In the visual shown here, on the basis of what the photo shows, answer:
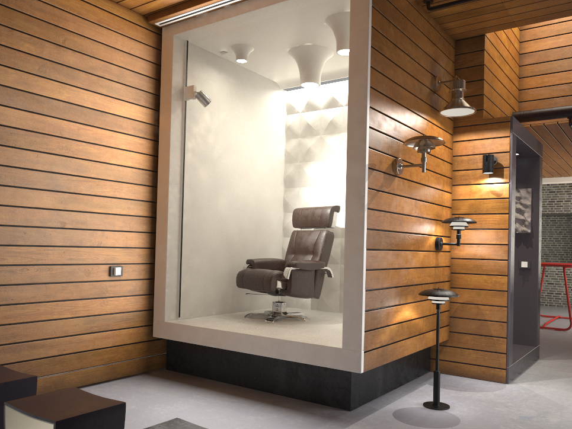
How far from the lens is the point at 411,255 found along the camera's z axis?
4.03m

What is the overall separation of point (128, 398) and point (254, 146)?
2775 mm

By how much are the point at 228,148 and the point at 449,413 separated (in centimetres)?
306

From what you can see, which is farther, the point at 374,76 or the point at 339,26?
the point at 339,26

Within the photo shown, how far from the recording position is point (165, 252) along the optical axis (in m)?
4.48

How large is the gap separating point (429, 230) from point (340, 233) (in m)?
1.25

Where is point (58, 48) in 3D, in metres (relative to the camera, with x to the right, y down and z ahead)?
(-1.66, -1.21, 3.92)

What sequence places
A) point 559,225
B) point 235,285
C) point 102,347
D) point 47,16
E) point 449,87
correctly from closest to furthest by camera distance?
1. point 47,16
2. point 102,347
3. point 449,87
4. point 235,285
5. point 559,225

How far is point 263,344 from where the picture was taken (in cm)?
380

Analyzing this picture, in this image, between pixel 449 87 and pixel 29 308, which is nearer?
pixel 29 308

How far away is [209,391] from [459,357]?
226cm

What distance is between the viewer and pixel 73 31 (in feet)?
13.2

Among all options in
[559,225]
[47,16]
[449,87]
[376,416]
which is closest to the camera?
[376,416]

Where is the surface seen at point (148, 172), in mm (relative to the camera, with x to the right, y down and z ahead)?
(-1184, -363, 4558)

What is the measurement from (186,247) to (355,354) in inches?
76.8

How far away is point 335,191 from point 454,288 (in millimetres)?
1551

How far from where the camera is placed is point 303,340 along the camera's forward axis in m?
3.68

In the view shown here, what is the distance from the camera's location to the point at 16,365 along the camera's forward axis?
11.8ft

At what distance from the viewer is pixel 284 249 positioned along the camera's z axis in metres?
5.79

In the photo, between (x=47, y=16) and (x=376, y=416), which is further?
(x=47, y=16)

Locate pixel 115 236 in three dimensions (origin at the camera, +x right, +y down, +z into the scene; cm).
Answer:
(-138, 18, 427)

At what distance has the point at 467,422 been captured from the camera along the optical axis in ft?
11.1

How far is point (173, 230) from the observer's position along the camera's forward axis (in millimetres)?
4537
